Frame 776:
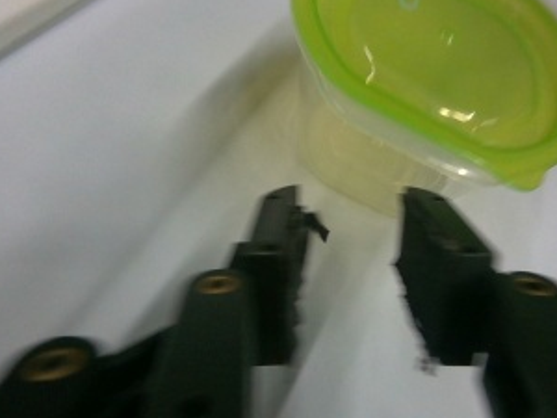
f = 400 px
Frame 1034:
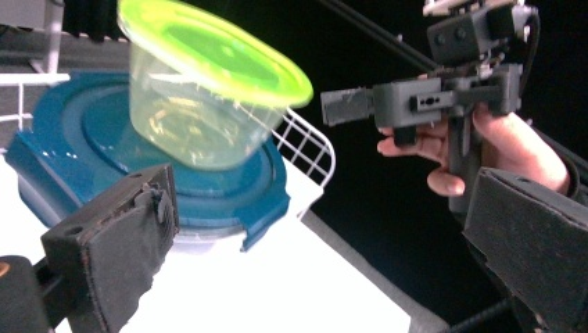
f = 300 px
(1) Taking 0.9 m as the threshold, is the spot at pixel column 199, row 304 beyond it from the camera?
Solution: no
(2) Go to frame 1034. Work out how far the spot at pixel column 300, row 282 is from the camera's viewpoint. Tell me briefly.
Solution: Its depth is about 0.495 m.
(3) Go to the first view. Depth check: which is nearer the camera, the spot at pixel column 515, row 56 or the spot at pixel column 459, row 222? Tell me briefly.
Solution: Going with the spot at pixel column 459, row 222.
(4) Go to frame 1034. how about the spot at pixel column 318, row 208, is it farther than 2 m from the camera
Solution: no
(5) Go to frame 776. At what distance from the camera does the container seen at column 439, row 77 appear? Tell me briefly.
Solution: I'd say 0.110 m.
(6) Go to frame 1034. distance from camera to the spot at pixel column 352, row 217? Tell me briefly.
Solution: Close to 1.379 m.
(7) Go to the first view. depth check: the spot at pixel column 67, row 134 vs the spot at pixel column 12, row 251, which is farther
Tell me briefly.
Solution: Farther: the spot at pixel column 67, row 134
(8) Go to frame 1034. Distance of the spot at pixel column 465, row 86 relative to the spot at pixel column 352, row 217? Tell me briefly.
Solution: Close to 1.241 m.
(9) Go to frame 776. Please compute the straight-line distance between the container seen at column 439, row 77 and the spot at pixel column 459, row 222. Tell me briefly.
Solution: Just about 0.049 m.
